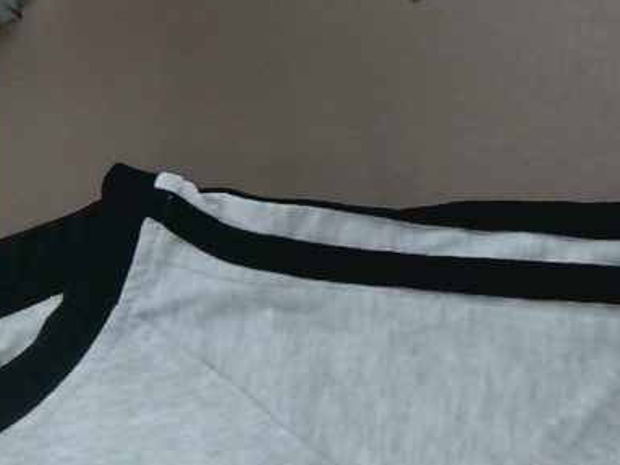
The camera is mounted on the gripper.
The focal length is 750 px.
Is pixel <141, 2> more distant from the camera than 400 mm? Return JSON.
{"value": false}
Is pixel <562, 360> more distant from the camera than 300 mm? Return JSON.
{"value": false}
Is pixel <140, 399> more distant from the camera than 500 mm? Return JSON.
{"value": false}
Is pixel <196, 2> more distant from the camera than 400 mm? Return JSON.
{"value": false}
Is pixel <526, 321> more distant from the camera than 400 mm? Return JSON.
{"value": false}
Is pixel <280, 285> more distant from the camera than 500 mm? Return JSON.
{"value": false}
